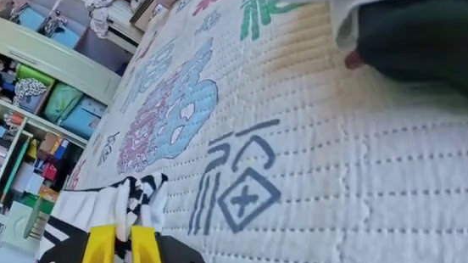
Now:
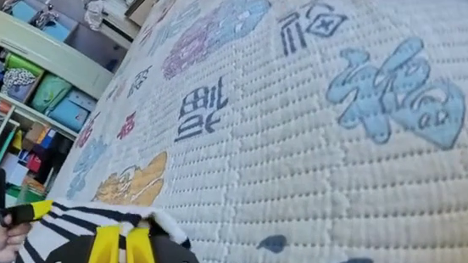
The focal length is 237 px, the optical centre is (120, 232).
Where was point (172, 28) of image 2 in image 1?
[145, 77]
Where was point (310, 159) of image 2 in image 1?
out of view
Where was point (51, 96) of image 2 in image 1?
[62, 105]
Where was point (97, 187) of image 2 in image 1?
out of view
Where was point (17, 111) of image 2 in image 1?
[29, 122]
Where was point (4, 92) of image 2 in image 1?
[16, 104]
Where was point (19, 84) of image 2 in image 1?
[30, 95]
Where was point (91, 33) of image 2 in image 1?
[98, 40]
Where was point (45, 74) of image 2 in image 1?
[55, 83]
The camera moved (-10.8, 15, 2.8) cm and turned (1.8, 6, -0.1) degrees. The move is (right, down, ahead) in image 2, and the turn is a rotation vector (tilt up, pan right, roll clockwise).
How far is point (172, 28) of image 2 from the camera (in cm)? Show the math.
Match in image 1: (145, 77)
Lens distortion: too large to triangulate
Depth by eye ≈ 40.1 cm
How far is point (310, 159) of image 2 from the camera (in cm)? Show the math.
Match in image 1: out of view, so can't triangulate
Depth by eye ≈ 11.2 cm
